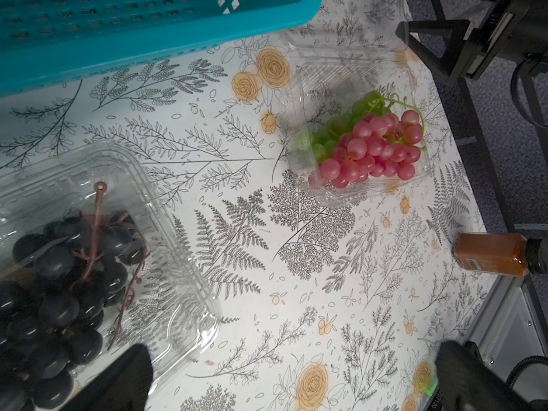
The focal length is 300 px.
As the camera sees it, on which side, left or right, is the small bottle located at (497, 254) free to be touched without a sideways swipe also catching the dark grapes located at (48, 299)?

Right

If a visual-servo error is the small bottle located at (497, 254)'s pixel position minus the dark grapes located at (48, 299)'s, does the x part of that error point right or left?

Right

